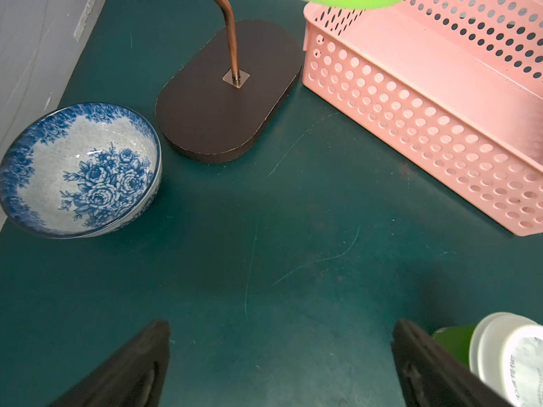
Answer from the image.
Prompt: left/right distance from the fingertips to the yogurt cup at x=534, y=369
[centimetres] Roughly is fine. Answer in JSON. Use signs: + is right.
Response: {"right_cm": 16}

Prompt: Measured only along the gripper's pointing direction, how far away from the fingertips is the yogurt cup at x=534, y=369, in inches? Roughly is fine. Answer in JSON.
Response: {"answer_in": 1}

